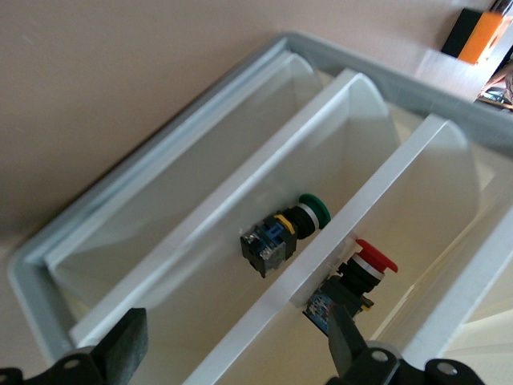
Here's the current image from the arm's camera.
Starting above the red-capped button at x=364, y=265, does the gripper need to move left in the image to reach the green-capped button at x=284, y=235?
yes
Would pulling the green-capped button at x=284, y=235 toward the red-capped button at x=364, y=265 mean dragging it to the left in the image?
no
